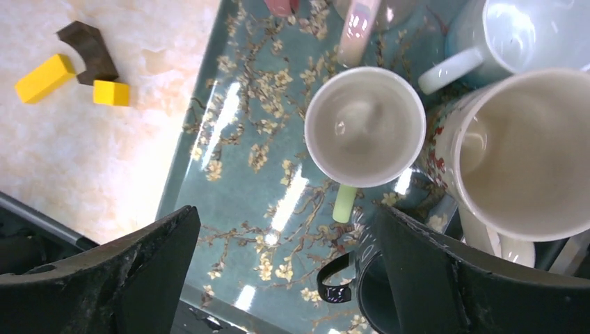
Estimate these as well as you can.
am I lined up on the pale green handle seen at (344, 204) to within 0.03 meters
No.

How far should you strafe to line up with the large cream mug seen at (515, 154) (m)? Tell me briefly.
I'd say 0.183 meters right.

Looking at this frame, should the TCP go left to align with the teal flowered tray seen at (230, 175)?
Yes.

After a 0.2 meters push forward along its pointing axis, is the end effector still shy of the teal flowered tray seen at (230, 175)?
No.

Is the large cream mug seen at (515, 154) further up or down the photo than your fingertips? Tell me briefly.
The large cream mug seen at (515, 154) is further up in the photo.

